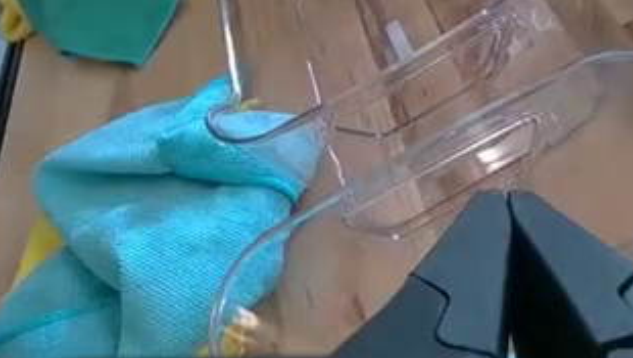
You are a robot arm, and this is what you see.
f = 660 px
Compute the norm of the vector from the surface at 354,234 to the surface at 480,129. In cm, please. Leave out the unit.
8.5
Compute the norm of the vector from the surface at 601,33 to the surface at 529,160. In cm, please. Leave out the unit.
8.2
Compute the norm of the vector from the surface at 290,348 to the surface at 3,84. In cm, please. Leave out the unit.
44.5
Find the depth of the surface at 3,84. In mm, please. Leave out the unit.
653
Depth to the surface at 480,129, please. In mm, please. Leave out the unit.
337
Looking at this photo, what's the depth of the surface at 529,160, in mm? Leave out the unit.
312
